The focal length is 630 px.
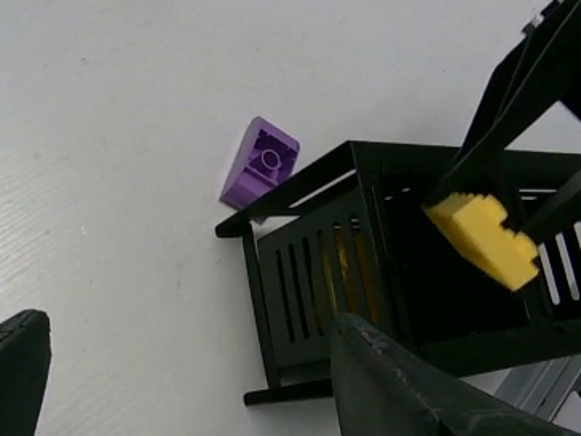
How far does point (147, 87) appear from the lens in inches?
15.14

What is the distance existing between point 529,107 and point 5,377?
0.20 meters

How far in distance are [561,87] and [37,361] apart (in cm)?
20.1

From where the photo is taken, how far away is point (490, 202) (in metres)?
0.22

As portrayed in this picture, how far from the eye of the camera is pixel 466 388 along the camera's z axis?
99 millimetres

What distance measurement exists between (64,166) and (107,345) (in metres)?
0.10

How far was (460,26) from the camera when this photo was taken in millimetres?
586

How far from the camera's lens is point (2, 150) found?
320mm

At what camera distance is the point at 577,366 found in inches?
20.60

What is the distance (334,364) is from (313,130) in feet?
1.04

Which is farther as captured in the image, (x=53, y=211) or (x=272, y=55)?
(x=272, y=55)

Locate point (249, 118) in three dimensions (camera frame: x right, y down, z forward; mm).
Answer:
(-28, -65, 421)

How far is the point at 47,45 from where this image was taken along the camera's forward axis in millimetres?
355

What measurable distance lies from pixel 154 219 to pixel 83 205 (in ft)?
0.14

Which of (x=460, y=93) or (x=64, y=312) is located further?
(x=460, y=93)

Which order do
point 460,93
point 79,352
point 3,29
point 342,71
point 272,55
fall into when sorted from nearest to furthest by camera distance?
point 79,352 < point 3,29 < point 272,55 < point 342,71 < point 460,93

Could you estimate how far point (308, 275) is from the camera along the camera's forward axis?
12.67 inches

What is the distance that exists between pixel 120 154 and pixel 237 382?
0.487 feet

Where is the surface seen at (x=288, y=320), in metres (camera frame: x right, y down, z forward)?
(-0.002, 0.055, 0.338)

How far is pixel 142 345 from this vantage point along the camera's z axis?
1.085 ft

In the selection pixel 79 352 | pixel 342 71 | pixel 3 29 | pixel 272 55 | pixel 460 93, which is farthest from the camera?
pixel 460 93

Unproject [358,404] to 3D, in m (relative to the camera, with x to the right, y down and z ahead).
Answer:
(0.013, 0.036, 0.123)

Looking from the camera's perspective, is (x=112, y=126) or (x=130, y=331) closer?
(x=130, y=331)
